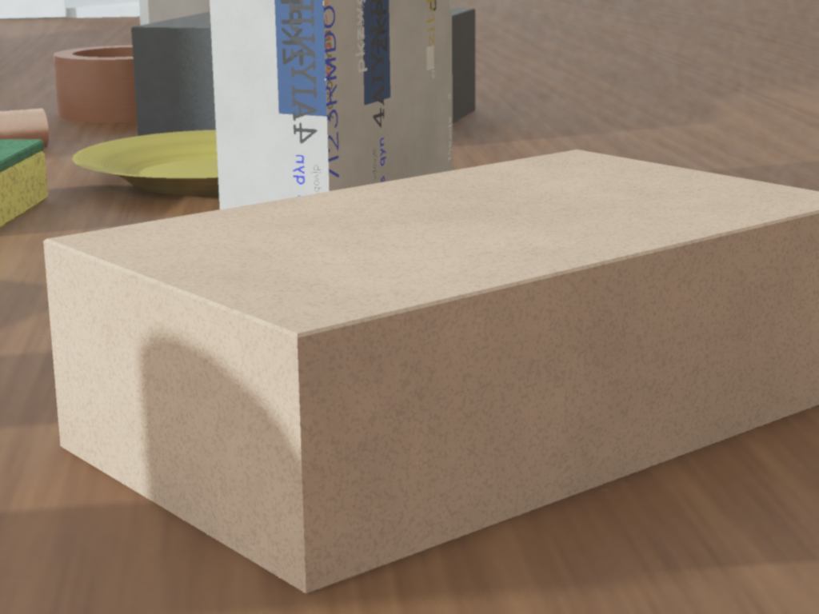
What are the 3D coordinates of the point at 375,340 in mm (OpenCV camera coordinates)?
(-8, 8, 368)

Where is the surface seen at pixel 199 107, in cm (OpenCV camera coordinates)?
(-14.6, -13.9, 102.8)

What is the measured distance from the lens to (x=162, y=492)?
422 millimetres

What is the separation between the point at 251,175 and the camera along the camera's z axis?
0.69 meters

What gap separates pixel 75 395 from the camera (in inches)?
17.94

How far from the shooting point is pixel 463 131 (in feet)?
3.51

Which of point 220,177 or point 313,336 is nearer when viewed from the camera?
point 313,336

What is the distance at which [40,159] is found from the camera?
2.746 feet

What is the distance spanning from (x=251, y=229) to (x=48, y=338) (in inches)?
6.36

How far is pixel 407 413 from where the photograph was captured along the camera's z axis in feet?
1.25

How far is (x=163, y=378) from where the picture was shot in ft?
1.34

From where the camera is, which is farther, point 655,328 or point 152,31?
point 152,31

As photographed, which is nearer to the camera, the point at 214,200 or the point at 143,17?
the point at 214,200

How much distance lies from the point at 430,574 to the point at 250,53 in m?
0.36

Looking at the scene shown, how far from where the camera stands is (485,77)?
1.37 metres

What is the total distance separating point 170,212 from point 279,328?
0.47m

